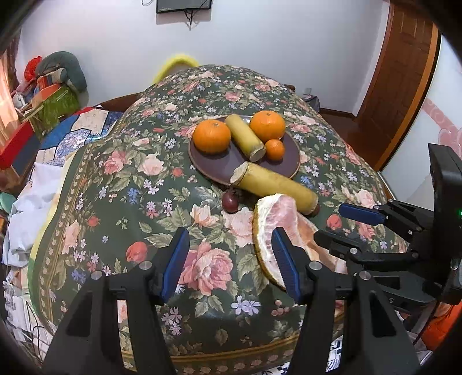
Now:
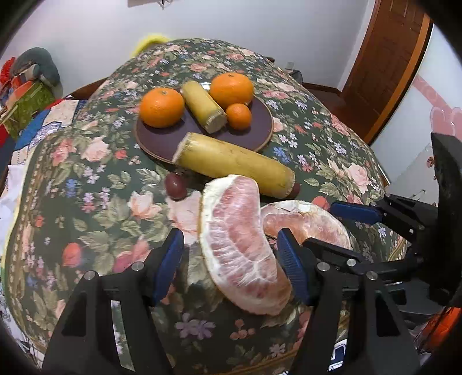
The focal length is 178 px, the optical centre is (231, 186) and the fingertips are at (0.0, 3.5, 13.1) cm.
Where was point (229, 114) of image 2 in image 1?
[268, 147]
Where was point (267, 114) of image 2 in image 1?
[295, 148]
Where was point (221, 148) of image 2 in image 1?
[269, 175]
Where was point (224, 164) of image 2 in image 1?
[270, 187]
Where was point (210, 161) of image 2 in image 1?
[262, 184]
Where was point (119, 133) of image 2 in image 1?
[173, 153]
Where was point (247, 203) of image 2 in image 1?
[289, 213]
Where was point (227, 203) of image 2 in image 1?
[275, 213]
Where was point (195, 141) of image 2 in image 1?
[251, 168]
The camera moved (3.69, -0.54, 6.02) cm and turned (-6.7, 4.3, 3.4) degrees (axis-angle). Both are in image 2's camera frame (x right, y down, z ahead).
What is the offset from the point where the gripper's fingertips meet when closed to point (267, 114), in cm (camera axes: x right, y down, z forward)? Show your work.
In image 1: (295, 148)
Lens distortion: too large to triangulate
Depth by eye ~ 24.5 cm
Right of the camera ~ 5.3 cm
Down from the camera ~ -10.5 cm
Offset = (right, down, depth) - fingertips = (5.3, -10.5, 24.5) - (0.0, 3.5, 13.1) = (5.3, -14.0, 11.4) cm
Between the fingers? no
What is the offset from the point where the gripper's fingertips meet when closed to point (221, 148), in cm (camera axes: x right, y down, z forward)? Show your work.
In image 1: (269, 175)
Lens distortion: small
Without the rotation = (269, 175) rotated by (6.7, -4.3, -3.4) degrees = (254, 152)
Parallax in x = 254 - 221 = 33 px
Pixels from centre = 254 - 231 = 23 px
Depth = (focal length * move right - pixels from centre * move ahead) / parallax = (178 * 3.69 - 23 * 6.02) / 33 = (656.82 - 138.46) / 33 = 518.36 / 33 = 15.7 cm
Right of the camera = (x - centre x) * depth / focal length = (221 - 231) * 15.7 / 178 = -0.9 cm
Down from the camera = (y - centre y) * depth / focal length = (148 - 186) * 15.7 / 178 = -3.4 cm
Offset = (right, down, depth) - fingertips = (-0.9, -3.4, 15.7) - (0.0, 3.5, 13.1) = (-0.9, -6.9, 2.6) cm
Between the fingers? no
